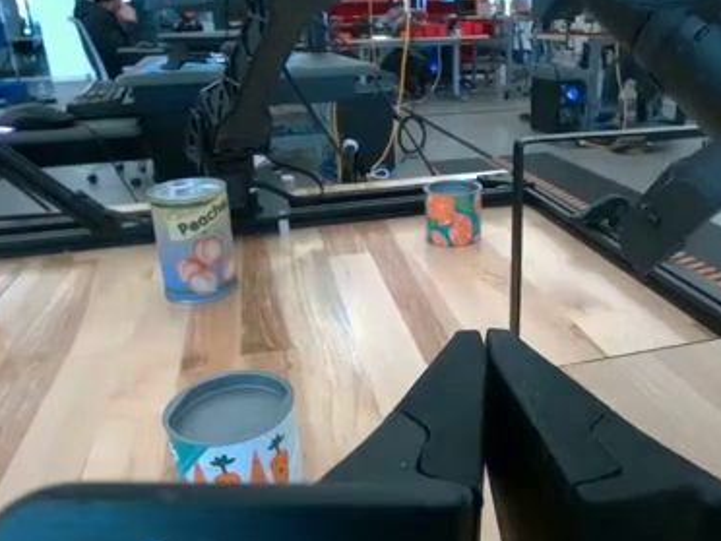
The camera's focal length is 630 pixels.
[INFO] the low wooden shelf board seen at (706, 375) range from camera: 32.5 centimeters.
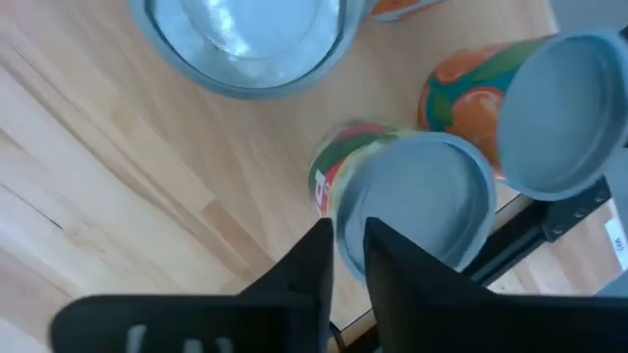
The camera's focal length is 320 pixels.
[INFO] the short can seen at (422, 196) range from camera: 12.9 centimeters.
